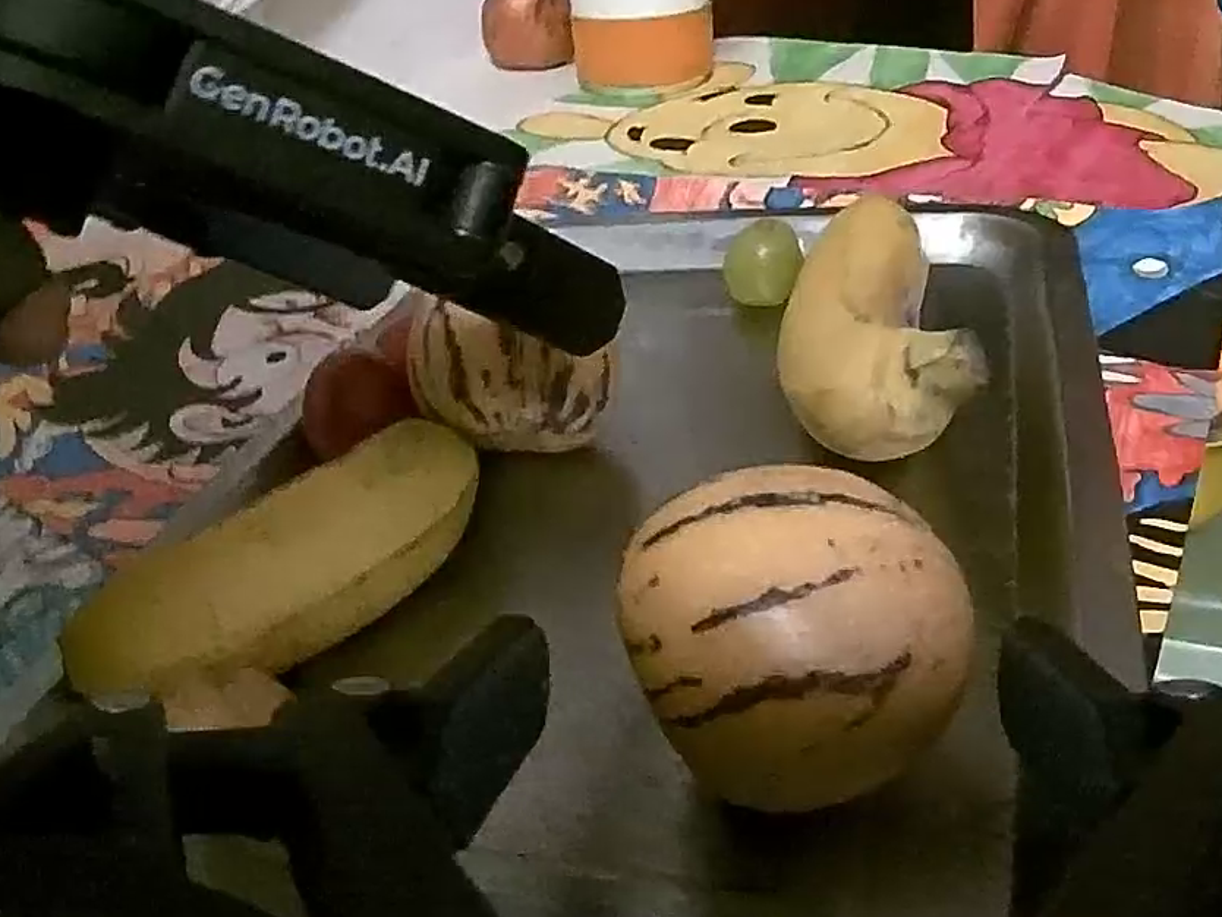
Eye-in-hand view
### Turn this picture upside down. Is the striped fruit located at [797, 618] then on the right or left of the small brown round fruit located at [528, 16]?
left

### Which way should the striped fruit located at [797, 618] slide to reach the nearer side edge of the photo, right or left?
right

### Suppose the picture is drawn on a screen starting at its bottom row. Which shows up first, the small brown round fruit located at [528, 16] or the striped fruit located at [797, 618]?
the striped fruit

